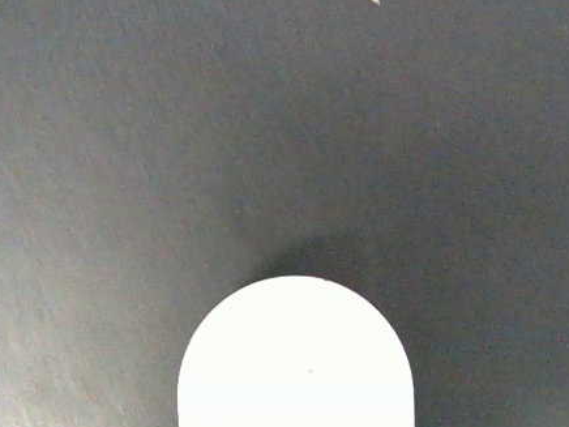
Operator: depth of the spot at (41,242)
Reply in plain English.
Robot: The spot at (41,242) appears at a camera distance of 11.0 cm.
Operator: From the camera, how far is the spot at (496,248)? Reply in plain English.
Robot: The spot at (496,248) sits 11.1 cm from the camera.
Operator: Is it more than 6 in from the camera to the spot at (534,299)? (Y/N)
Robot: N.
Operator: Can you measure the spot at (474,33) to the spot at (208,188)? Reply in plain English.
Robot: A straight line from the spot at (474,33) to the spot at (208,188) would be 6.0 cm long.
